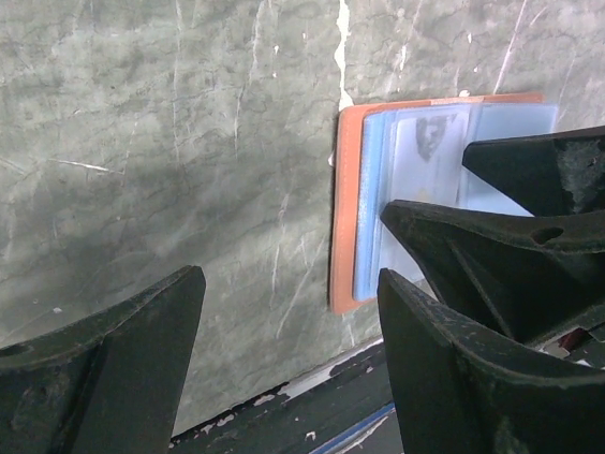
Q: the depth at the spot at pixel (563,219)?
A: about 5.2 inches
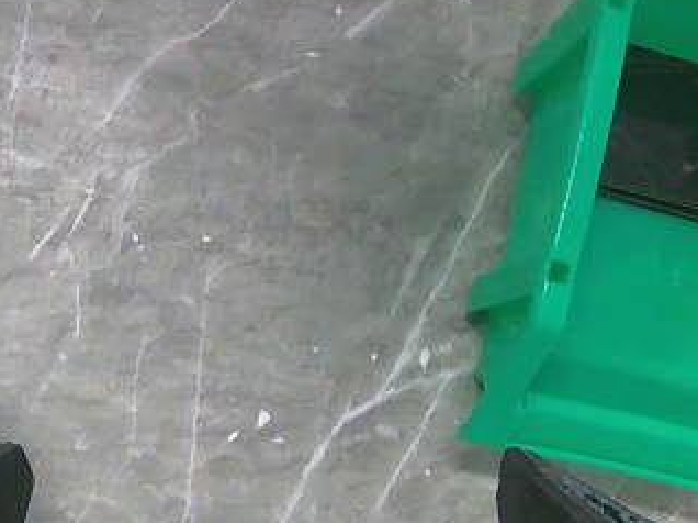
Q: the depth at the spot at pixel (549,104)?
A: about 13.0 inches
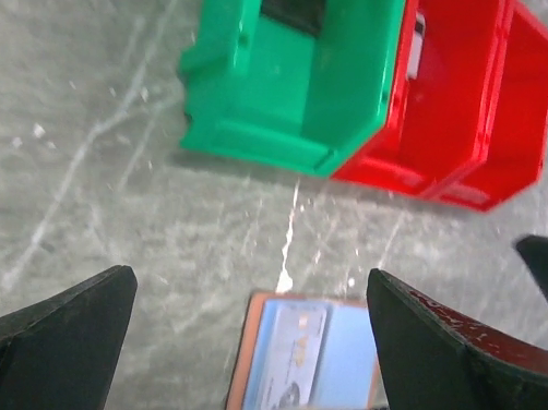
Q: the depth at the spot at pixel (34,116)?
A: about 9.4 inches
